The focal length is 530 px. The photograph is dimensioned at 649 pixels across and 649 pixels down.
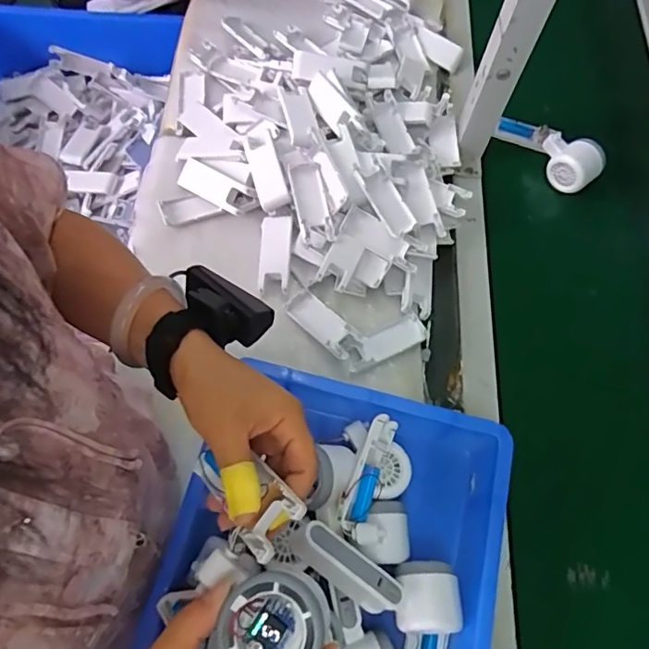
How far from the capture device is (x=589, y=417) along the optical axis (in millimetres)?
758

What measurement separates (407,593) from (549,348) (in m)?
0.45

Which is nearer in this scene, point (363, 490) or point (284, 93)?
point (363, 490)

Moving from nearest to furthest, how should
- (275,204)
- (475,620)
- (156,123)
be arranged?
1. (475,620)
2. (275,204)
3. (156,123)

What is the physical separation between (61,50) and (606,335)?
1.03 m

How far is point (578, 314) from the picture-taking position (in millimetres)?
738

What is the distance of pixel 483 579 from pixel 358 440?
16.7 cm

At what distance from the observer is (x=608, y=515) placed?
730 millimetres

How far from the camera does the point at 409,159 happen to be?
0.66 meters

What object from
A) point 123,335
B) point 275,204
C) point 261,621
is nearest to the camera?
point 261,621

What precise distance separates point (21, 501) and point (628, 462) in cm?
73.9

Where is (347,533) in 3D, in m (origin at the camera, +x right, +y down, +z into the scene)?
(0.020, 0.185, 0.467)

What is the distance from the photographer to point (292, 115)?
67.1 cm

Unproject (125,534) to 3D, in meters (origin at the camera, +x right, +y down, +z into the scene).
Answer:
(-0.131, 0.138, 0.348)

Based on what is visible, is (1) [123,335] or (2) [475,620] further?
(2) [475,620]

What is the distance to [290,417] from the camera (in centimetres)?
33.9

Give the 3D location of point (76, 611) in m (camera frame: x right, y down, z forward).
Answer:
(-0.142, 0.164, 0.302)

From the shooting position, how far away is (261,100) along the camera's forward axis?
0.69 meters

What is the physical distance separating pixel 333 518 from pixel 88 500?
22.8cm

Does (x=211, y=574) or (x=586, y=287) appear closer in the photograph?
(x=211, y=574)

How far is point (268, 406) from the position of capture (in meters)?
0.34

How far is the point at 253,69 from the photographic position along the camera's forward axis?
2.396 ft

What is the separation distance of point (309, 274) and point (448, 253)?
17.8 centimetres
